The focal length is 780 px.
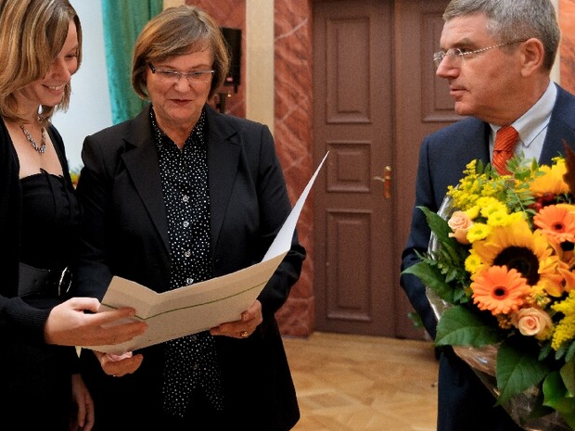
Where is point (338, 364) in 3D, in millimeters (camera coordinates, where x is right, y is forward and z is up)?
(373, 5665, -1086)

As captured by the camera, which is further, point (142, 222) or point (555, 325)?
point (142, 222)

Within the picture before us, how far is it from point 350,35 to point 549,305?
540 cm

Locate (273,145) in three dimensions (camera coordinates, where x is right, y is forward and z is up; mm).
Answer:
(-37, 2012, 180)

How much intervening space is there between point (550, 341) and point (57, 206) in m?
1.02

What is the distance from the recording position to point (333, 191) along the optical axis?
21.0 feet

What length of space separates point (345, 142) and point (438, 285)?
515 cm

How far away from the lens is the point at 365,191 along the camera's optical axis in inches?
249

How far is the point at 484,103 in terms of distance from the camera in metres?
1.70

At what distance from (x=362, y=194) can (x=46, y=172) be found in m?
4.80

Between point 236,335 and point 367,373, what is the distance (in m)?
3.97

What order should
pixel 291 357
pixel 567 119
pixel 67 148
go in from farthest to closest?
pixel 291 357
pixel 67 148
pixel 567 119

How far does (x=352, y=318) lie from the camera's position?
6.46 metres

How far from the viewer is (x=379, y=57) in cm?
623

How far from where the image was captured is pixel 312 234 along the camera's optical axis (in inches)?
251

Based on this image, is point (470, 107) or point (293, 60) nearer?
point (470, 107)

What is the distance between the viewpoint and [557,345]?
108 centimetres

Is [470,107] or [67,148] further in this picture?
[67,148]

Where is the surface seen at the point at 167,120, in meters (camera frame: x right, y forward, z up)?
(-0.29, 1.88, 0.23)

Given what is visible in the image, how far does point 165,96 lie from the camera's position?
1.83m

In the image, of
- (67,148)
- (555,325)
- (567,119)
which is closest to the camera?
(555,325)

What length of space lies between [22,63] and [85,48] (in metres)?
3.58

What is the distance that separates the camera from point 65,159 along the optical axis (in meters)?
1.84
